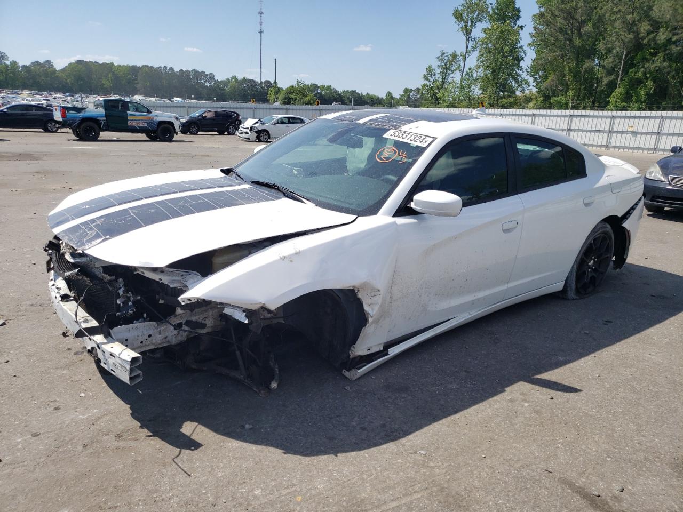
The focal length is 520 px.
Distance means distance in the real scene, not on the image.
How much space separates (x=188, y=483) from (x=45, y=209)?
23.3 ft

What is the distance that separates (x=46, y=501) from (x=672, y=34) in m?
55.5

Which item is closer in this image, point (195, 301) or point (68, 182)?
point (195, 301)

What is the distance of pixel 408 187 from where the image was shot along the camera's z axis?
333 cm

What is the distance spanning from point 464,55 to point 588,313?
208ft

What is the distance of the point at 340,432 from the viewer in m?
2.85

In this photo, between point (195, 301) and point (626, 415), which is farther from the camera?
point (626, 415)

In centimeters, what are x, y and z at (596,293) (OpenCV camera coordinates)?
(258, 38, 524)

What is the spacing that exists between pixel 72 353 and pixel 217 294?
171 centimetres

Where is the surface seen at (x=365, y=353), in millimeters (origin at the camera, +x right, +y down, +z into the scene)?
(152, 628, 3322)

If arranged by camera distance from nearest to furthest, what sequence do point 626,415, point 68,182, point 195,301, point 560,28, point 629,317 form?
point 195,301
point 626,415
point 629,317
point 68,182
point 560,28

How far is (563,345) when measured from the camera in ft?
13.3

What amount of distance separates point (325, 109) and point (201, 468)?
143ft

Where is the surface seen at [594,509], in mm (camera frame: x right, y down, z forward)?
(1156, 1161, 2371)

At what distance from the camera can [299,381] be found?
3.33 m

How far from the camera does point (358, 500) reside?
7.70ft

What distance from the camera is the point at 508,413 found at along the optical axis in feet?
10.3

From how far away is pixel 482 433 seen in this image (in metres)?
2.92

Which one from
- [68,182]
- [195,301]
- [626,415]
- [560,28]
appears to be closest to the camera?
[195,301]

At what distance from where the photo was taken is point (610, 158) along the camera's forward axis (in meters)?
5.85

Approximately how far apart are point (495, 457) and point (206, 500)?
4.80 feet

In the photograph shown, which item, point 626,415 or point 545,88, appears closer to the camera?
point 626,415

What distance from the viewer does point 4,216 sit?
7453mm
